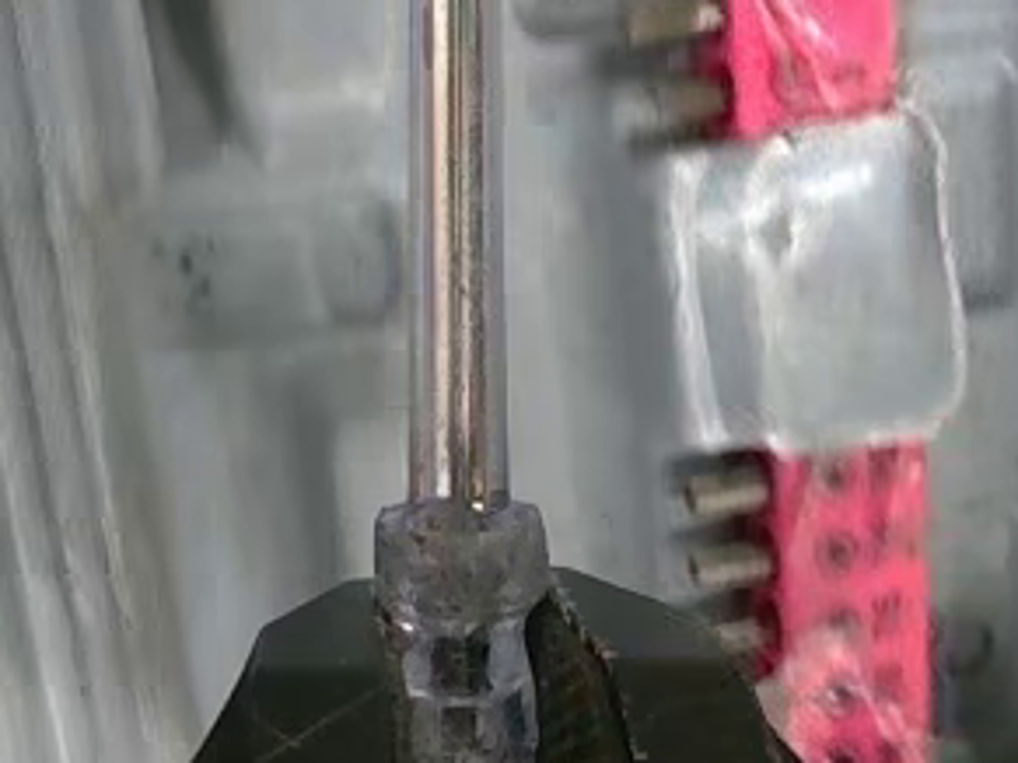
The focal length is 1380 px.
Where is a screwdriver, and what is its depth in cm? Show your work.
Pixel: (456, 551)
Endpoints: (382, 517), (535, 515)
Span in pixels = √((535 − 382)² + (517 − 515)²) = 153 px
Physical span ≈ 1.0 cm
Depth = focal length × physical span / span in pixels = 1380 × 1.0 / 153 = 9.0 cm
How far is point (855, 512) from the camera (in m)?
0.140
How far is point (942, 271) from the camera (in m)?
0.134
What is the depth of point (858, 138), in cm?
13.2
